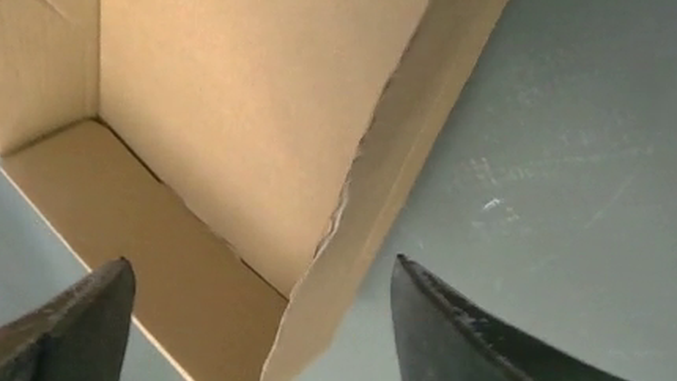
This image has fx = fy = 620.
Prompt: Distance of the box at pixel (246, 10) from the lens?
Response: ~24.0 cm

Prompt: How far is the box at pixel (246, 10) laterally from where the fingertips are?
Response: left by 0.8 cm

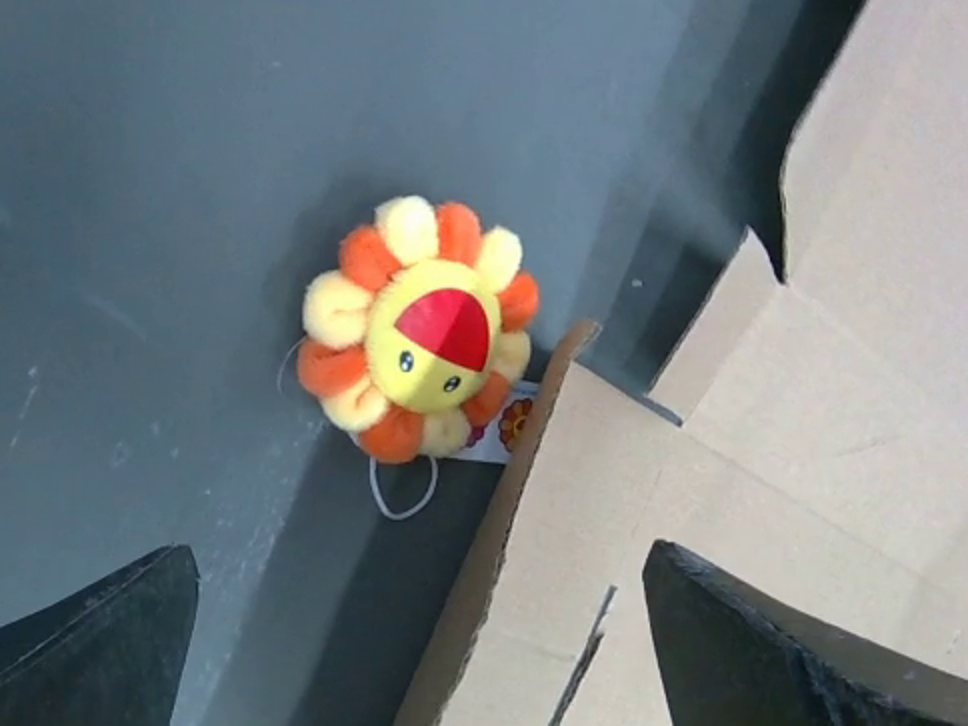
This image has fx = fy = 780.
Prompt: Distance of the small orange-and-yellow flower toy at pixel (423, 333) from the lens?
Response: ~19.7 cm

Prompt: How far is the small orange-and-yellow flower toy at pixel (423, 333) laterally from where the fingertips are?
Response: right by 0.1 cm

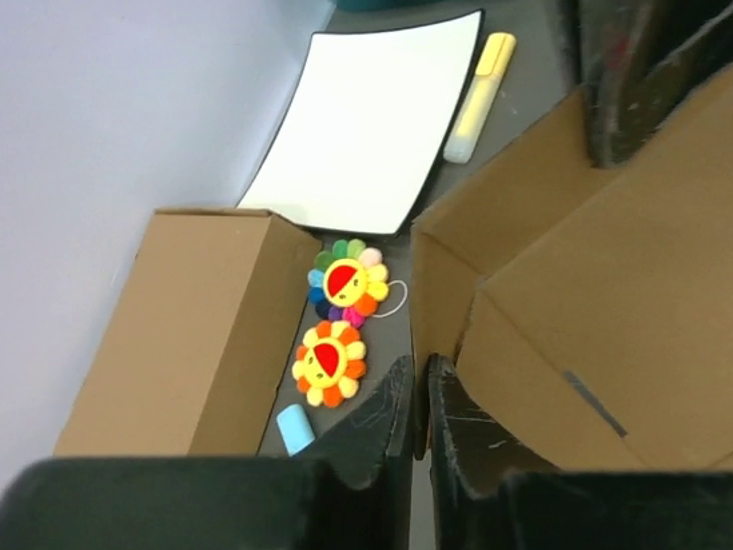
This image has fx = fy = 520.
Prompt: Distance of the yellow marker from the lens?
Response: ~42.3 cm

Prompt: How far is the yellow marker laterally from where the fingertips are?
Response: right by 4.5 cm

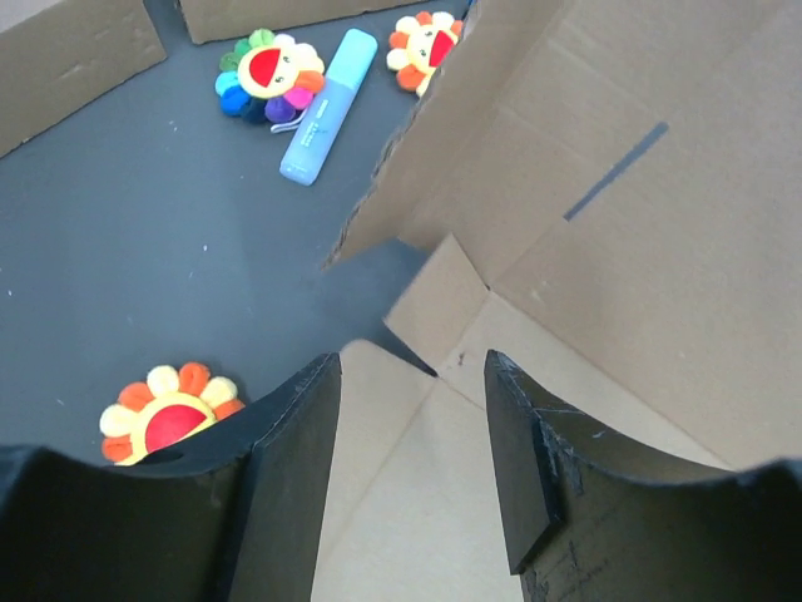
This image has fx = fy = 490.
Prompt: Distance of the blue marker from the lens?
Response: ~31.6 cm

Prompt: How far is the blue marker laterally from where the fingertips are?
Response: left by 5.4 cm

